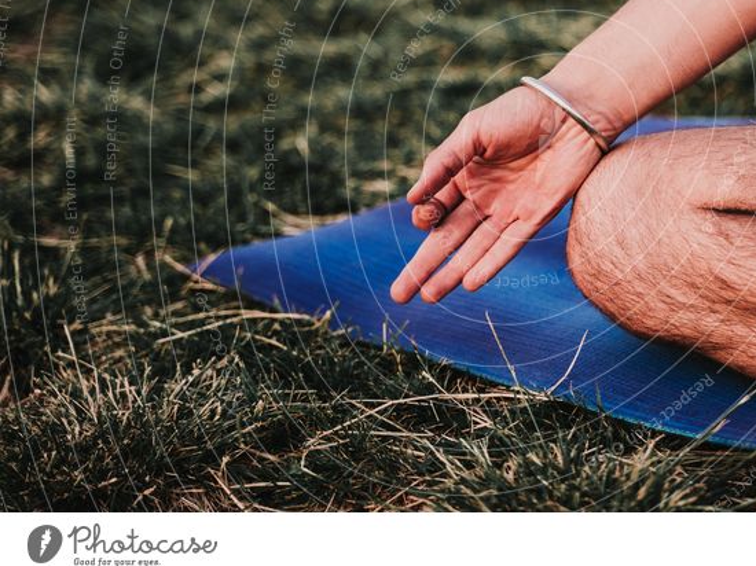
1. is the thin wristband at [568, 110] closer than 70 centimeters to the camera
no
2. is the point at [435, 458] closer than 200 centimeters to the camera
yes
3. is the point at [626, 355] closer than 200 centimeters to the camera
yes
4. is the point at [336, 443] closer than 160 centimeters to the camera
yes
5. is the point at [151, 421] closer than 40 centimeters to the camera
no
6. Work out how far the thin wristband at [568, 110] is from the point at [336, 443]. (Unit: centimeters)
23.7
